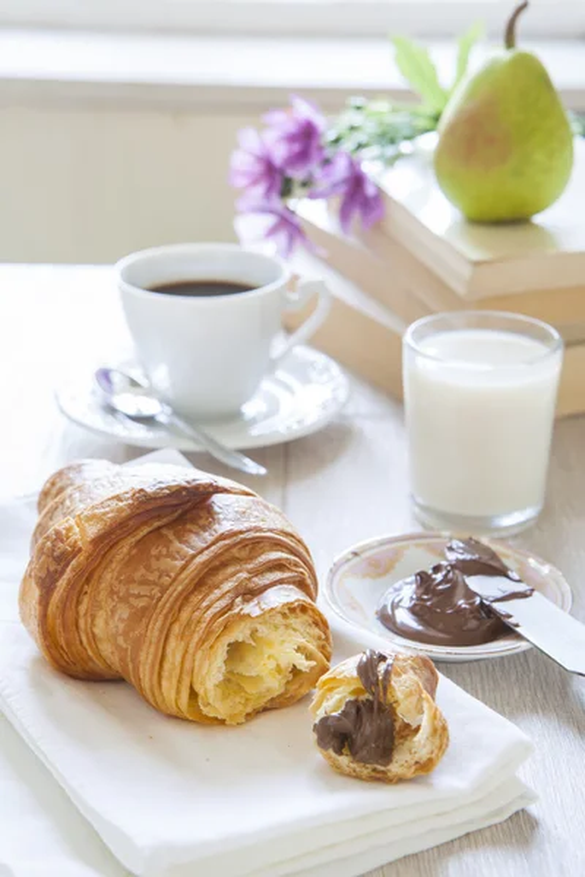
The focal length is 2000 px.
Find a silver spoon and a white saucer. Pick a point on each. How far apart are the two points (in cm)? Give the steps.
Silver spoon: at (158, 411), depth ≈ 95.9 cm
White saucer: at (256, 423), depth ≈ 96.2 cm
Difference in the image plane ≈ 4.7 cm
Depth difference = 96.2 - 95.9 = 0.3 cm
Total distance = sqrt(difference in the image plane^2 + depth difference^2) = sqrt(4.7^2 + 0.3^2) = 4.7 cm
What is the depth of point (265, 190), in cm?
107.7
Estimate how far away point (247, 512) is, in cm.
73.6
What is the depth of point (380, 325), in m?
1.014
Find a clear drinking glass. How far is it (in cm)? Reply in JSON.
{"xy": [480, 417], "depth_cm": 86.4}
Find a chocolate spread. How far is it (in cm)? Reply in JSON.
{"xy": [452, 598], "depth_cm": 76.7}
